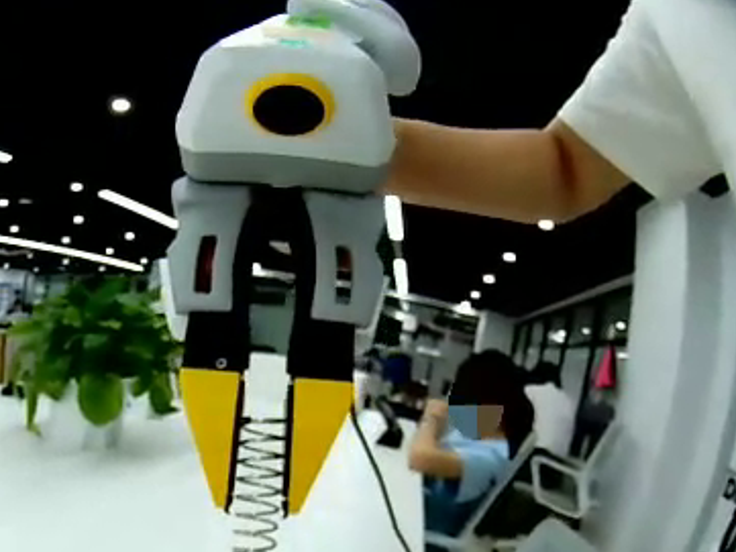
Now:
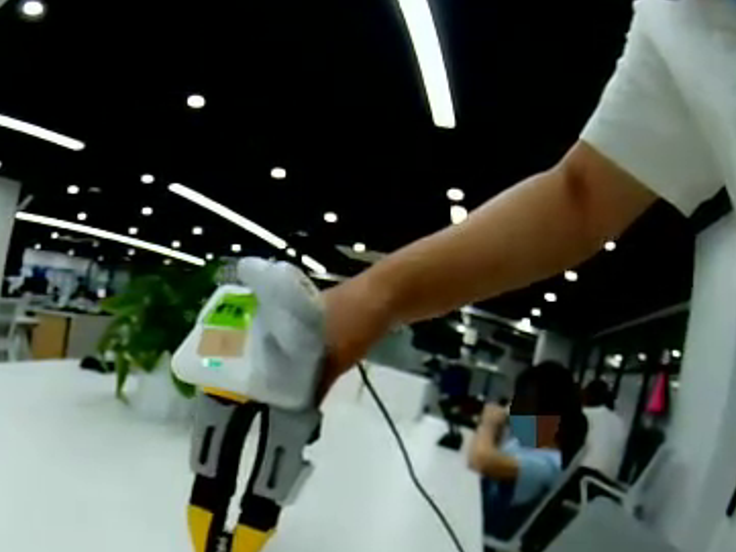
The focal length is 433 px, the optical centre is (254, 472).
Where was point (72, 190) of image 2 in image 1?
[2, 203]
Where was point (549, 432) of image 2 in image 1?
[493, 423]
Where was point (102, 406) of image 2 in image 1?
[16, 441]
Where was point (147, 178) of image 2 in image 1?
[76, 186]
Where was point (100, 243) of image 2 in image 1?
[34, 254]
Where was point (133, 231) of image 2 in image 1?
[66, 240]
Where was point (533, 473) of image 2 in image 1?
[478, 467]
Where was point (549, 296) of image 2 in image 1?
[488, 278]
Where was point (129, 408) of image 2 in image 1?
[42, 440]
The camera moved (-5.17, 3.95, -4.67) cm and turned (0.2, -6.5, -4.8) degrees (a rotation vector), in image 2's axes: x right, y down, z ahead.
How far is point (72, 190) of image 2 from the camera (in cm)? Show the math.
In image 1: (2, 203)
Lens distortion: too large to triangulate
Depth by eye: about 476.0 cm
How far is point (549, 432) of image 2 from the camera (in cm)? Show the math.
In image 1: (493, 423)
Lens distortion: too large to triangulate
Depth by eye: about 100.5 cm
